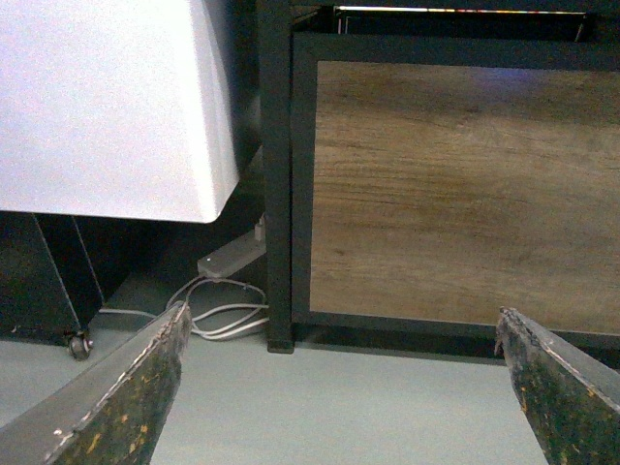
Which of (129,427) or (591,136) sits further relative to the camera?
(591,136)

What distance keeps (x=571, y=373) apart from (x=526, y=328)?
0.049ft

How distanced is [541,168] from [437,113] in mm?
156

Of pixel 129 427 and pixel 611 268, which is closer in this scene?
pixel 129 427

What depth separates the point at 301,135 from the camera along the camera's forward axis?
0.497 meters

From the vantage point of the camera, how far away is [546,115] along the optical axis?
1.495 feet

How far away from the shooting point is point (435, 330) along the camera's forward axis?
67.0 cm

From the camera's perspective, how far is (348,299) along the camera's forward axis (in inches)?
25.99

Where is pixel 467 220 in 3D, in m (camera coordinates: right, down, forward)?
(0.222, -0.023, 0.541)

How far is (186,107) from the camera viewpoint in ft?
1.338

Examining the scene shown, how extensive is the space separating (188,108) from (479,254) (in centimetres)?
44.4

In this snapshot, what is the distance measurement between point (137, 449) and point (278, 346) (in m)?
0.676

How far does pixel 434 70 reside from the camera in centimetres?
44.1

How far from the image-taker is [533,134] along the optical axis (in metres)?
0.468

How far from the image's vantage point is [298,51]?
0.445 m

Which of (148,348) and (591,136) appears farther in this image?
(591,136)

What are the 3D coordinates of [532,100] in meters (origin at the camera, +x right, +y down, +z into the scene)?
(0.261, -0.159, 0.448)

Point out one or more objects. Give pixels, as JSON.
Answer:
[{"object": "pale floor", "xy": [339, 418]}, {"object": "power strip", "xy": [228, 260]}, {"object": "white cabinet", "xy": [108, 97]}]
